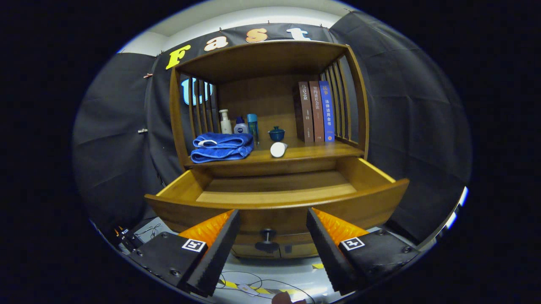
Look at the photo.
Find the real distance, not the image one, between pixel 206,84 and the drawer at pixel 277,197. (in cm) 62.9
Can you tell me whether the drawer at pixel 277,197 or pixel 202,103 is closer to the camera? drawer at pixel 277,197
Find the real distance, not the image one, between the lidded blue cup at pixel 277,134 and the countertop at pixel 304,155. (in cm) 22.2
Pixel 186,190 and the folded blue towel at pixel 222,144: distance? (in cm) 18.5
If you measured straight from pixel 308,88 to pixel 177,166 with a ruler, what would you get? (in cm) 123.7
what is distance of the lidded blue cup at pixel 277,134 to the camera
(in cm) 54.5
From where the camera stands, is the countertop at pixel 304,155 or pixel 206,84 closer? countertop at pixel 304,155
